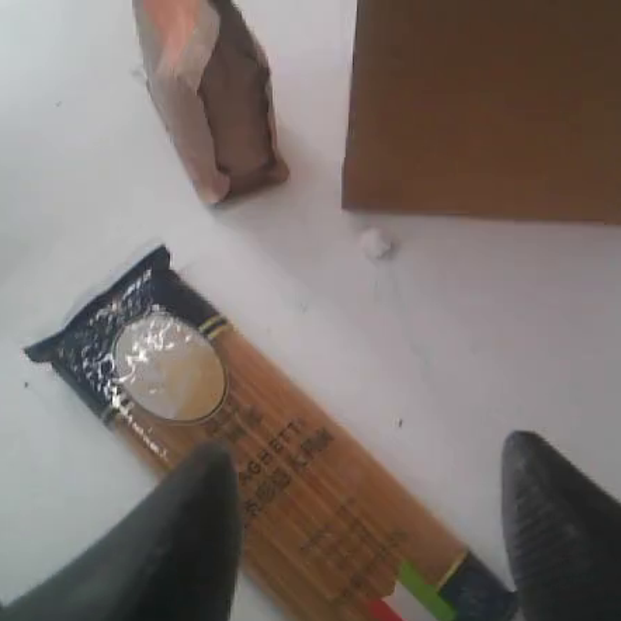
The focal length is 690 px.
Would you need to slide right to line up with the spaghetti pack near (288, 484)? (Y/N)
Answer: N.
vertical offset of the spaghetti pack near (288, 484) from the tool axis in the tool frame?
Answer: Down by 14.2 centimeters.
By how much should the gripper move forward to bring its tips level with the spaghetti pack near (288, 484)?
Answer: ~21.0 centimeters.
